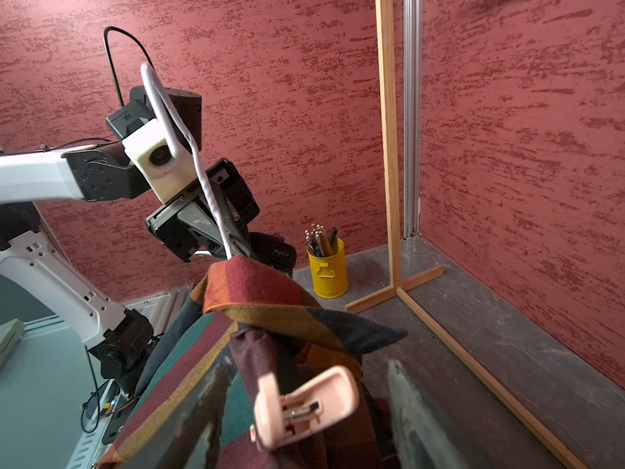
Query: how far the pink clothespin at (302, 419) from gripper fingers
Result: 14 mm
